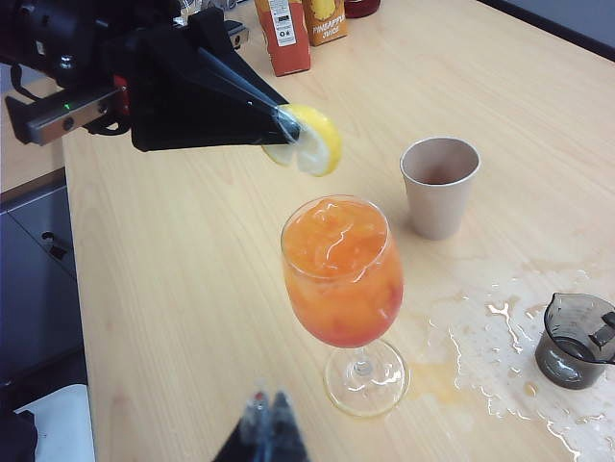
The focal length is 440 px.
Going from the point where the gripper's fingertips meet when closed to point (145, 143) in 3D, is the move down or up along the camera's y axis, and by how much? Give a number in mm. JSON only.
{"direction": "up", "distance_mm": 82}

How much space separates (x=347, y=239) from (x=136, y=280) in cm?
36.2

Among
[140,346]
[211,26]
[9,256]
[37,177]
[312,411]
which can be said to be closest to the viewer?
[211,26]

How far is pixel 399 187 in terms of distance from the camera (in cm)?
55.5

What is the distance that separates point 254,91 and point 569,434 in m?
0.348

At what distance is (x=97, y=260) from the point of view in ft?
1.848

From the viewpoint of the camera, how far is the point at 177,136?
0.232m

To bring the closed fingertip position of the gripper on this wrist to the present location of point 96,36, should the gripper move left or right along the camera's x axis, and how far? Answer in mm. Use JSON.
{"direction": "left", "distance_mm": 94}

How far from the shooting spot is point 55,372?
4.180ft

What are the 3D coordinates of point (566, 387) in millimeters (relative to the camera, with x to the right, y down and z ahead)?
(211, 131, 364)

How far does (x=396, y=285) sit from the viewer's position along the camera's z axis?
0.264 meters

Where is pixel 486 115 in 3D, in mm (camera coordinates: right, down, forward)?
(244, -159, 615)

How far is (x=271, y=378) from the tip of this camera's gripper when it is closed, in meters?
0.339

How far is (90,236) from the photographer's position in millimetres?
597

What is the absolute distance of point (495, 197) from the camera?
51.5 cm

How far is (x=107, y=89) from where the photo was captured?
20.7 cm

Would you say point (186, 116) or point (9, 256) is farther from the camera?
point (9, 256)

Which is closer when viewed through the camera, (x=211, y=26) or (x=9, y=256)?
(x=211, y=26)

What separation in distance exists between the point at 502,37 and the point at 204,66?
69.0 cm

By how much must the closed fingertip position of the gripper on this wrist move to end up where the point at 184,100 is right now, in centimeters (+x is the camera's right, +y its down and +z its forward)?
(-5.6, -10.2, 12.6)

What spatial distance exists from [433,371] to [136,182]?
0.497 m

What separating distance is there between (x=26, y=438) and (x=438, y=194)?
0.442 m

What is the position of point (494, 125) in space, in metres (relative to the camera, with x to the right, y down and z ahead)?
(0.247, -0.142, 0.599)

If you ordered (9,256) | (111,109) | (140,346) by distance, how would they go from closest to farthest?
(111,109) → (140,346) → (9,256)

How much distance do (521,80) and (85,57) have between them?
0.629m

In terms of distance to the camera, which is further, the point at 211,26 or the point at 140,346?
the point at 140,346

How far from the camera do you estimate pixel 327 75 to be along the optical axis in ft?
2.500
